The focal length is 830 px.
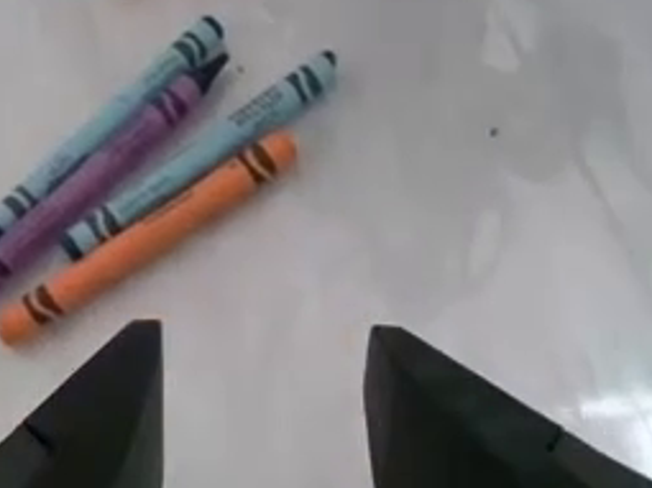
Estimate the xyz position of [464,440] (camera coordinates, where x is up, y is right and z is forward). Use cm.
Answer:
(-1.7, 1.2, 7.7)

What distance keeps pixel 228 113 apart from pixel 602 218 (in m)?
0.091

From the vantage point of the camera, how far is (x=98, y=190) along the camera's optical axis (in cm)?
20.4

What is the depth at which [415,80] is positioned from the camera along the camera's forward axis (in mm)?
210

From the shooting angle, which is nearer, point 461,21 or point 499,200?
point 499,200

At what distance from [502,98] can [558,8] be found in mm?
30

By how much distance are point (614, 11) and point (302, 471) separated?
133 mm

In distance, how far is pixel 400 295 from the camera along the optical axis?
0.600 ft

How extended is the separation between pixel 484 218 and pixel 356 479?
6.3 centimetres

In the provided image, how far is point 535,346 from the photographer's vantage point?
17.4cm

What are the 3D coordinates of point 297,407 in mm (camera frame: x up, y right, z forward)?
(-34, -6, 173)

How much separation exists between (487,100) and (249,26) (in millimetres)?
67

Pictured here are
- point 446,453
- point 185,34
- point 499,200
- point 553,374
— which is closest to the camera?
point 446,453

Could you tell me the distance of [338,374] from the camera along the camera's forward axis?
176mm

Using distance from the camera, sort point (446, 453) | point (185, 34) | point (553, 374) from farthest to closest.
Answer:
point (185, 34), point (553, 374), point (446, 453)

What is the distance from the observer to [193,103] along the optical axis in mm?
213

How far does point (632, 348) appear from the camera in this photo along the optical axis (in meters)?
0.172

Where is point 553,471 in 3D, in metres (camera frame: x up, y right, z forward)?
(-0.018, 0.018, 0.071)

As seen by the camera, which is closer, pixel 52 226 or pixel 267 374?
pixel 267 374

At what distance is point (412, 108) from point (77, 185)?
0.085 metres

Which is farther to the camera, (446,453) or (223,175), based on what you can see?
(223,175)

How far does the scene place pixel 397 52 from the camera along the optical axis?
0.215 meters

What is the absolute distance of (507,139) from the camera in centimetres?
19.8
